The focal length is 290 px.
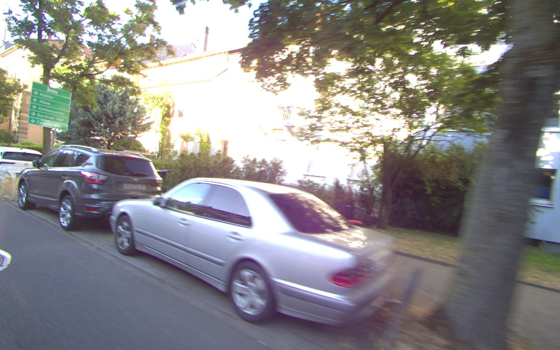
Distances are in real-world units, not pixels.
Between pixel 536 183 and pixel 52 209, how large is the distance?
26.8 ft

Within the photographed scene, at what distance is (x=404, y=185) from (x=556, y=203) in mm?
5713

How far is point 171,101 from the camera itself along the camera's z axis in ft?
82.5

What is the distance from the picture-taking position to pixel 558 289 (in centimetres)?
550

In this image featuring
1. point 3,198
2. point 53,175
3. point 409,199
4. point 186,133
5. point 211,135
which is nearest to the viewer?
point 53,175

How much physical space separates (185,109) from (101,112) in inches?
352

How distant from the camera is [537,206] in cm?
256

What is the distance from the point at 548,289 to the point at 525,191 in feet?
15.5

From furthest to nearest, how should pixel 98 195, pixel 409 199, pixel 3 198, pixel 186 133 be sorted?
1. pixel 186 133
2. pixel 409 199
3. pixel 3 198
4. pixel 98 195

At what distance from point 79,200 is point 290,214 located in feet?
15.0

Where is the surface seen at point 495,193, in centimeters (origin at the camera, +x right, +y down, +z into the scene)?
(198, 9, 265)

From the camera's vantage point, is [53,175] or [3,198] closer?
[53,175]

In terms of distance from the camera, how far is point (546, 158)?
2.53 meters

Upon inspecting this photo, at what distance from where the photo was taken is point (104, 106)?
16.4 m

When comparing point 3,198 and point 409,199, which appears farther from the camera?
point 409,199

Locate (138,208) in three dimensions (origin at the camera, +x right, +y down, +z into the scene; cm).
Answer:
(-222, 39, 448)

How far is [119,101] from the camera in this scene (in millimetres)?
16740

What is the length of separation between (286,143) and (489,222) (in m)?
16.0

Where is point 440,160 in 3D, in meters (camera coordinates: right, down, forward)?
(5.26, -0.71, 9.49)

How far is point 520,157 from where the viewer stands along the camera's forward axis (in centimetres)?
255

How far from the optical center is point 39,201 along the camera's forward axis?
6.65 m

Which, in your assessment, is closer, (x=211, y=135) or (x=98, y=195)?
(x=98, y=195)

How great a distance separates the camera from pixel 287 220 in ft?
10.5
